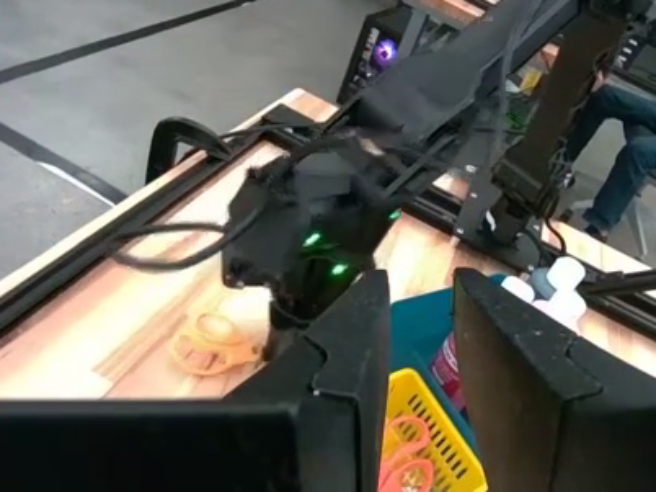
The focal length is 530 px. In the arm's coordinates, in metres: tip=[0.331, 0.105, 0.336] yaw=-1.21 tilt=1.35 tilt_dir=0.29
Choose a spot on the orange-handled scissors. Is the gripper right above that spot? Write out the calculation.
Orange-handled scissors: pixel (416, 466)
Spot straight below the gripper: below the picture
Gap right in the picture ≈ 0.127 m
Gap up in the picture ≈ 0.161 m
Picture right, in the arm's axes = (cos(yaw), sin(yaw)) = (cos(-1.21), sin(-1.21)) = (0.353, -0.936)
Picture up, in the arm's axes = (-sin(yaw), cos(yaw)) = (0.936, 0.353)
Move = gap right × picture right + gap up × picture up = 0.127 × (0.353, -0.936) + 0.161 × (0.936, 0.353) = (0.196, -0.062) m
Target = tip + move = (0.331, 0.105) + (0.196, -0.062) = (0.527, 0.043) m
Length of the move = √(0.196² + (-0.062)²) = 0.206 m
Lined up (within 0.02 m)? 0.206 ≥ 0.02, so no
